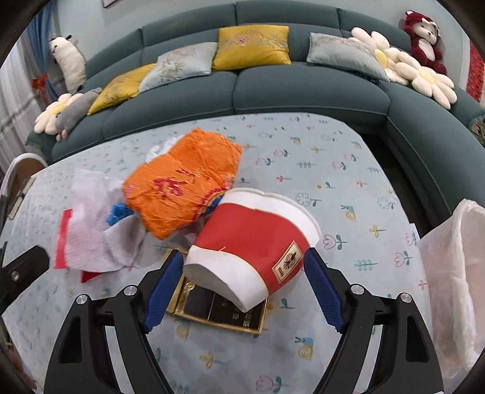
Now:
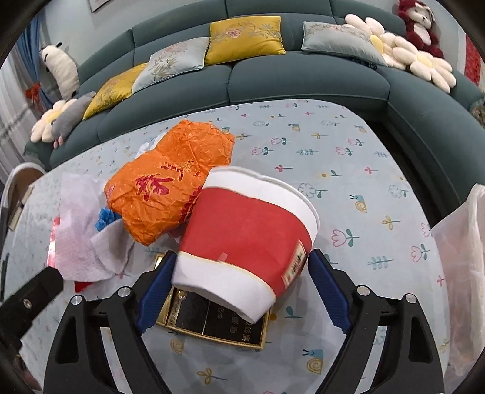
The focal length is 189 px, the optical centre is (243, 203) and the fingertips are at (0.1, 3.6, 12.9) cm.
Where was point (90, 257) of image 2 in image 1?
[99, 249]
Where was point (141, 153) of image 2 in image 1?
[152, 155]
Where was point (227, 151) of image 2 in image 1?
[235, 160]
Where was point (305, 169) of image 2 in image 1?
[303, 180]
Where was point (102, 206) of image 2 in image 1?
[113, 202]
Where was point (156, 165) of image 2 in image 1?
[170, 168]
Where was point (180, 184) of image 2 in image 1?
[193, 187]
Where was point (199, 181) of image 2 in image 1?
[210, 186]
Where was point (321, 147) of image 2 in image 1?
[318, 160]
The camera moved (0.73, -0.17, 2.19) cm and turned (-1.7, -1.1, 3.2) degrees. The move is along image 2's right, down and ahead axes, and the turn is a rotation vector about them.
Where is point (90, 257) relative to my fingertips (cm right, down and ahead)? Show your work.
Match in image 1: (99, 249)
Lens distortion: too large to triangulate
Depth ≈ 13.9 cm
Right of the camera ≈ -15.8 cm
Down from the camera ≈ 5.5 cm
From the fingertips = (right, down, depth) - fingertips = (-15.8, 5.5, 13.9) - (0.1, 3.6, 12.9) = (-15.9, 1.9, 1.0) cm
Between the fingers? no
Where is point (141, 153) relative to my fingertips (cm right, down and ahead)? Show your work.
Match in image 1: (152, 155)
Lens distortion: too large to triangulate
Depth ≈ 23.2 cm
Right of the camera ≈ -14.6 cm
Down from the camera ≈ -7.2 cm
From the fingertips = (right, down, depth) - fingertips = (-14.6, -7.2, 23.2) - (0.1, 3.6, 12.9) = (-14.7, -10.8, 10.3) cm
Between the fingers? no
